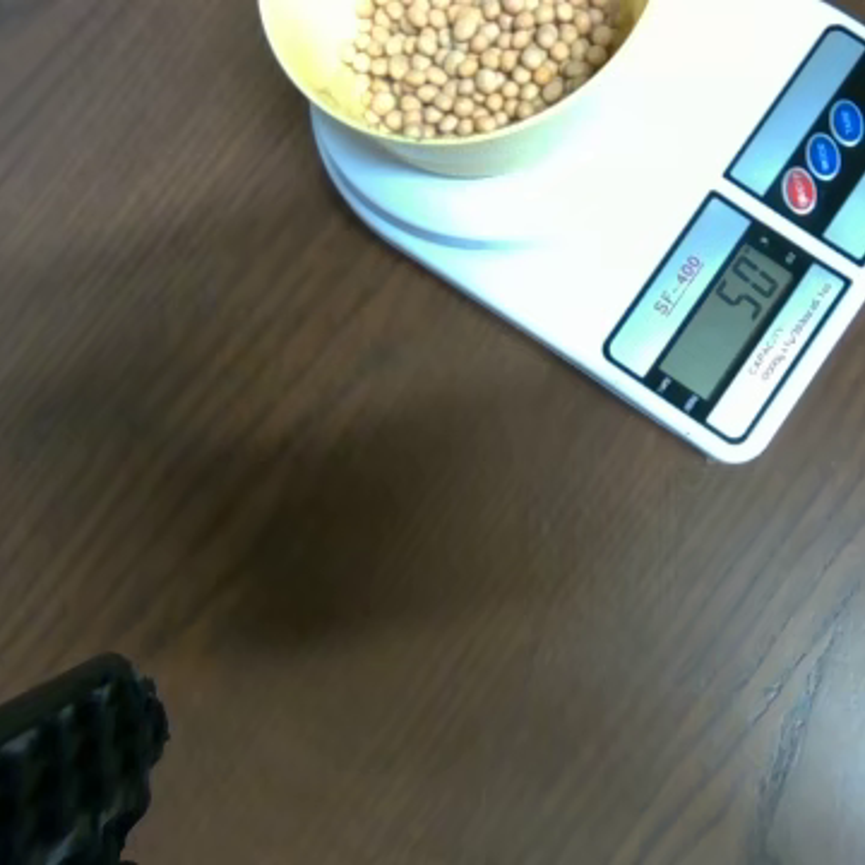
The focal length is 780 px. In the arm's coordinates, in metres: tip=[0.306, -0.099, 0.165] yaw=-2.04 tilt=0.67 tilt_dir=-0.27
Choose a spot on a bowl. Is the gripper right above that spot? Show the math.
Bowl: at (318, 75)
Going straight down, the gripper lands at: (604, 638)
Offset right in the picture ≈ -0.079 m
Offset up in the picture ≈ 0.165 m
Picture right, in the arm's axes = (cos(yaw), sin(yaw)) = (cos(-2.04), sin(-2.04)) = (-0.452, -0.892)
Picture up, in the arm's axes = (-sin(yaw), cos(yaw)) = (0.892, -0.452)
Move = offset right × picture right + offset up × picture up = -0.079 × (-0.452, -0.892) + 0.165 × (0.892, -0.452) = (0.183, -0.004) m
Goal = tip + move = (0.306, -0.099) + (0.183, -0.004) = (0.489, -0.103) m
Distance to move = √(0.183² + (-0.004)²) = 0.183 m
Lined up (within 0.02 m)? 0.183 ≥ 0.02, so no
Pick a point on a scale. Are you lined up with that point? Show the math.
Scale: at (685, 248)
Going straight down, the gripper lands at: (604, 638)
Offset right in the picture ≈ 0.030 m
Offset up in the picture ≈ 0.126 m
Picture right, in the arm's axes = (cos(yaw), sin(yaw)) = (cos(-2.04), sin(-2.04)) = (-0.452, -0.892)
Picture up, in the arm's axes = (-sin(yaw), cos(yaw)) = (0.892, -0.452)
Move = offset right × picture right + offset up × picture up = 0.030 × (-0.452, -0.892) + 0.126 × (0.892, -0.452) = (0.099, -0.084) m
Goal = tip + move = (0.306, -0.099) + (0.099, -0.084) = (0.405, -0.183) m
Distance to move = √(0.099² + (-0.084)²) = 0.130 m
Lined up (within 0.02 m)? 0.130 ≥ 0.02, so no
